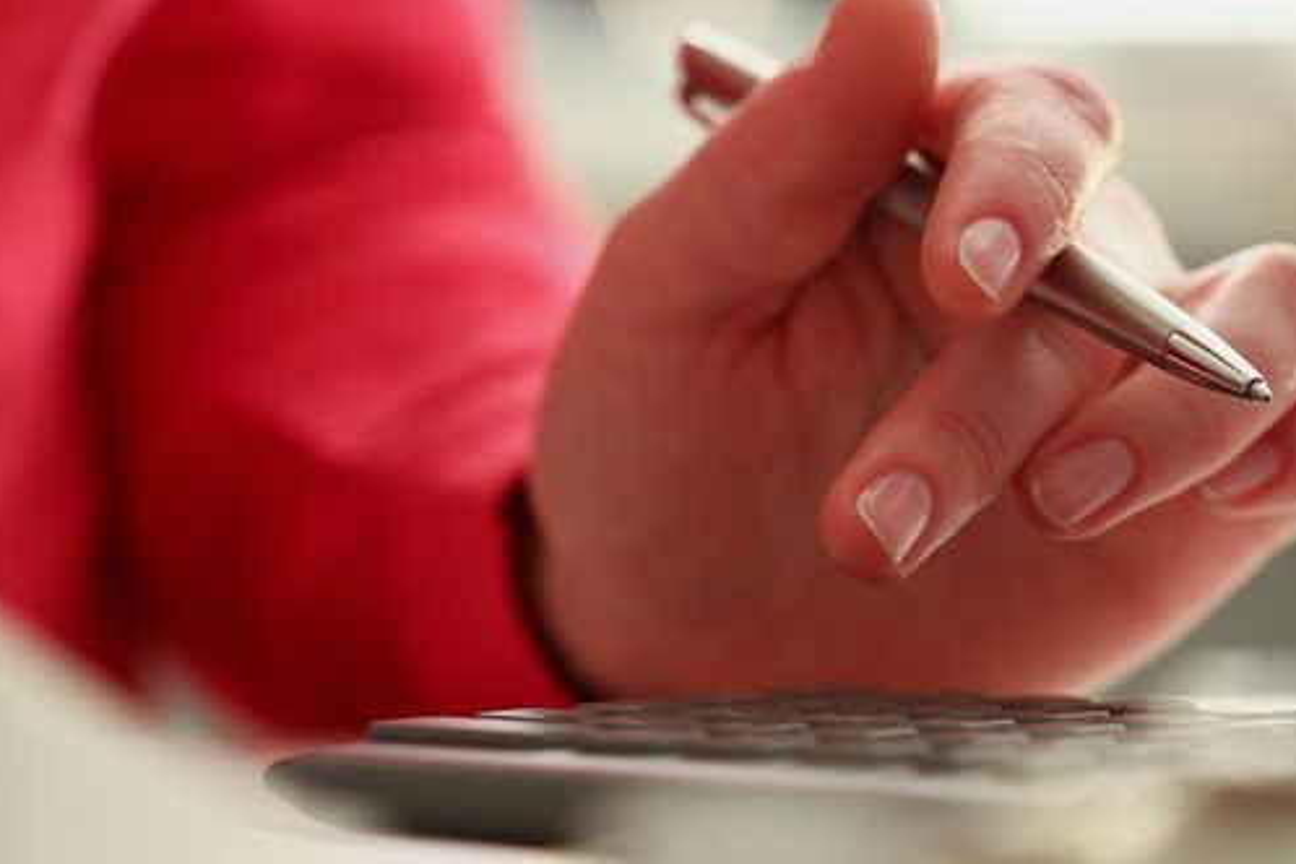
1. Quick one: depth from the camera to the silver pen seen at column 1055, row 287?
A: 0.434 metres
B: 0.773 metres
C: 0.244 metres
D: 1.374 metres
B
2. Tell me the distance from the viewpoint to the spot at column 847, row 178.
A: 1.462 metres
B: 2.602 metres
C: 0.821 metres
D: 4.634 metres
C
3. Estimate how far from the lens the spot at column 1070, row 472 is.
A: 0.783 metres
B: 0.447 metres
A
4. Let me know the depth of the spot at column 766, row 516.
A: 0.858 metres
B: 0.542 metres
A
